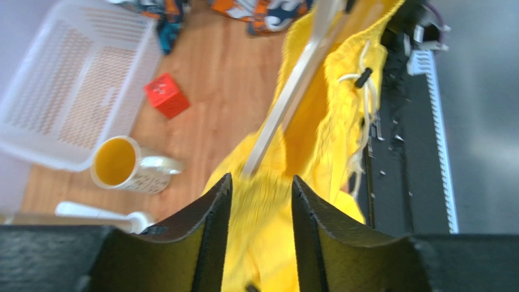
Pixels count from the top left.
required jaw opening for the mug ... 3.0 inches
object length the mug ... 5.3 inches
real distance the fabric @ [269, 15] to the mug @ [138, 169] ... 16.0 inches
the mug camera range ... 16.8 inches
